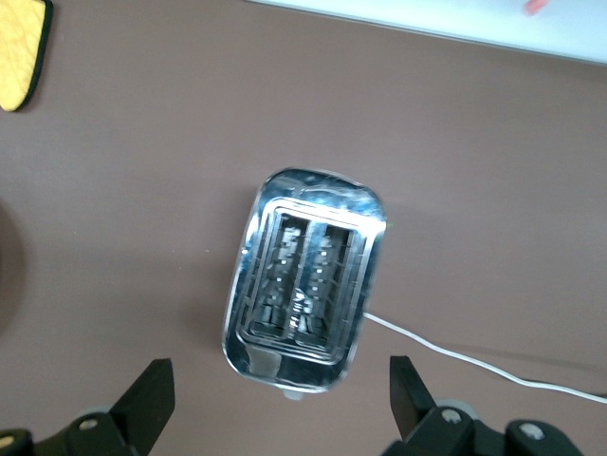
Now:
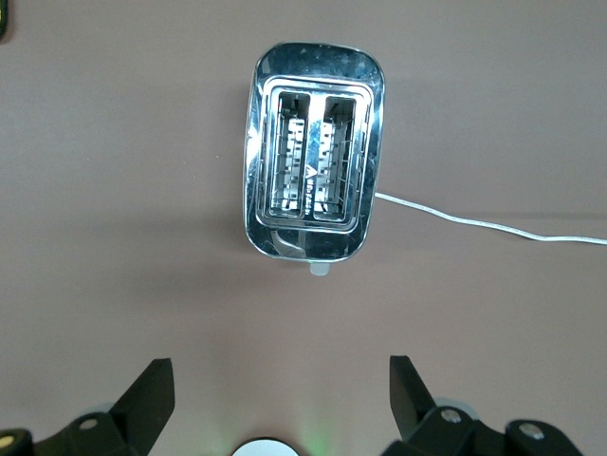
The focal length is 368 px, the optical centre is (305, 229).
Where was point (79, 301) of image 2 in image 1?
[21, 382]
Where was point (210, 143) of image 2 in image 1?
[202, 237]
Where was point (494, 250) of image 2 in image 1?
[476, 387]
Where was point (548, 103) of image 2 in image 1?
[535, 248]
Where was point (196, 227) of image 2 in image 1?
[171, 319]
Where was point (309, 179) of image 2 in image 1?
[297, 302]
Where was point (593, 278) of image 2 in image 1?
[576, 434]
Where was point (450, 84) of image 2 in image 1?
[444, 217]
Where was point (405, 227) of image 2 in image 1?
[387, 351]
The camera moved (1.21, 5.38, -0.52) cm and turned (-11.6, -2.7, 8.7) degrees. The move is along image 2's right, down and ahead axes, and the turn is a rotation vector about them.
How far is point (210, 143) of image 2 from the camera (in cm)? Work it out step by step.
Match in image 1: (202, 237)
Lens distortion: small
Without the rotation = (202, 237) rotated by (11.6, 2.7, -8.7) degrees = (216, 177)
Parallax in y = 177 - 143 = 34 px
Pixels from centre = 177 - 229 = -52 px
Depth = (focal length * move down - pixels from centre * move ahead) / parallax = (368 * 5.38 - (-52) * (-0.52)) / 34 = (1979.84 - 27.04) / 34 = 1952.8 / 34 = 57.4 cm
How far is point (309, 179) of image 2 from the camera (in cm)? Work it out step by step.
Match in image 1: (297, 302)
Lens distortion: small
Without the rotation = (297, 302) rotated by (11.6, 2.7, -8.7) degrees = (320, 226)
Parallax in y = 226 - 179 = 47 px
Pixels from centre = 226 - 229 = -3 px
Depth = (focal length * move down - pixels from centre * move ahead) / parallax = (368 * 5.38 - (-3) * (-0.52)) / 47 = (1979.84 - 1.56) / 47 = 1978.28 / 47 = 42.1 cm
